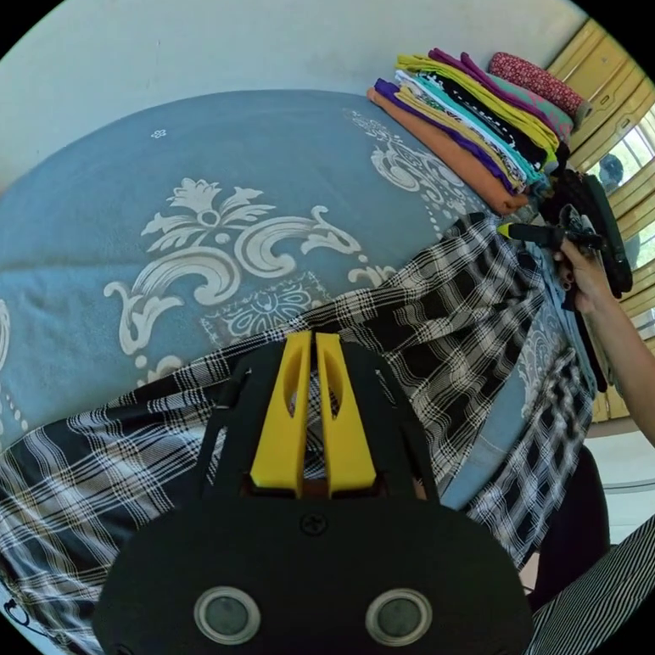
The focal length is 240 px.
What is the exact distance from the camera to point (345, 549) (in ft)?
0.127

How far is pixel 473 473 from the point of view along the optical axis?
0.639 ft

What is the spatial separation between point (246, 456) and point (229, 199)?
240 millimetres

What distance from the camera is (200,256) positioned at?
18.6 centimetres

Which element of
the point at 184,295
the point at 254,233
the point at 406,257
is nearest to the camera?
the point at 184,295

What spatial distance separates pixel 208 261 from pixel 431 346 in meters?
0.223

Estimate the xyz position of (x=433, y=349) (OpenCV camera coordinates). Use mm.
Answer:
(107, 20, 225)

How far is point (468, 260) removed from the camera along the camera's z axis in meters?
0.298

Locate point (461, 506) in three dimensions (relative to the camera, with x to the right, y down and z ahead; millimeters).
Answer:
(141, 179, 179)

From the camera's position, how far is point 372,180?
0.293 metres

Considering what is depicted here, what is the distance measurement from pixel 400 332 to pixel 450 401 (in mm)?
87

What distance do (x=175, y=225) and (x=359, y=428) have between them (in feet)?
0.763

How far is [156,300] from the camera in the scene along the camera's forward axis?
0.163 metres

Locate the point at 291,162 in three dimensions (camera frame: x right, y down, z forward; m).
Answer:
(-0.043, -0.208, 0.258)

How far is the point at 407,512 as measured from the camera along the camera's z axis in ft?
0.151

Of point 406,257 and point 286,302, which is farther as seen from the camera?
point 406,257

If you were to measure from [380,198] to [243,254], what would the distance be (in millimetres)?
195

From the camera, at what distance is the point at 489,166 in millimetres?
343

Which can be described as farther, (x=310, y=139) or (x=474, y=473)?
(x=310, y=139)

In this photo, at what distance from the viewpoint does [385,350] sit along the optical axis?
205 millimetres

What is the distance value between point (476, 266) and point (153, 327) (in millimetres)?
387

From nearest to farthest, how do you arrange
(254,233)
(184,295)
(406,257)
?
1. (184,295)
2. (254,233)
3. (406,257)
